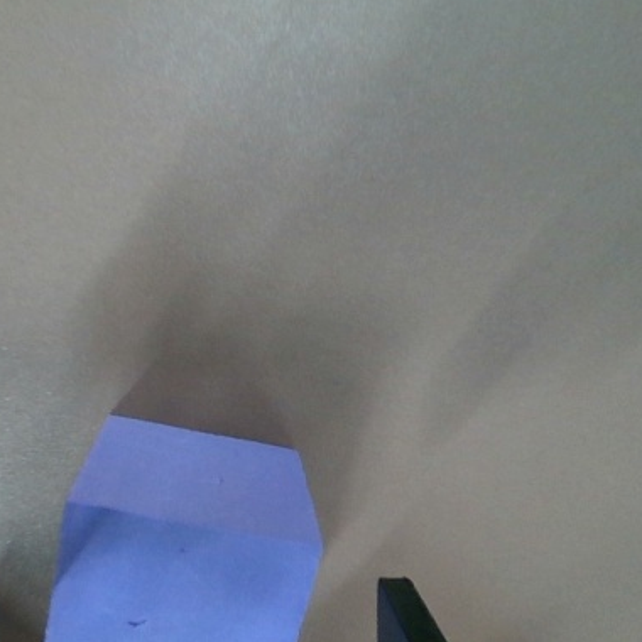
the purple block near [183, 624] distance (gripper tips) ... 1.1 centimetres
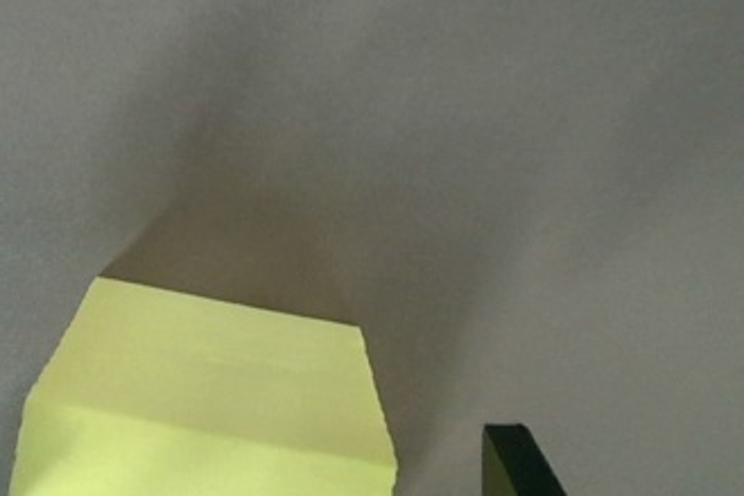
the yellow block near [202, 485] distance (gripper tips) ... 2.7 centimetres
